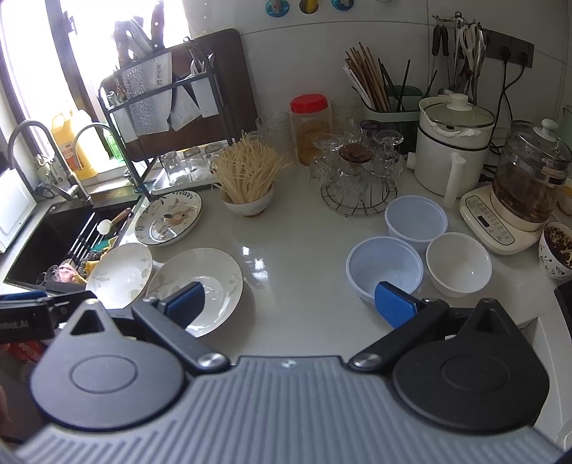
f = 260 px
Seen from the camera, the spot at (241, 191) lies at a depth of 54.5 centimetres.
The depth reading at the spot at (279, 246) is 50.3 centimetres.
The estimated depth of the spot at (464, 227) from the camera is 45.4 centimetres.
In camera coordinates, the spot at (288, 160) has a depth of 56.2 centimetres.
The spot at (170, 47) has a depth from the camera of 43.0 centimetres.
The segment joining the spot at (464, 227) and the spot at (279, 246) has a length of 37.9 centimetres.
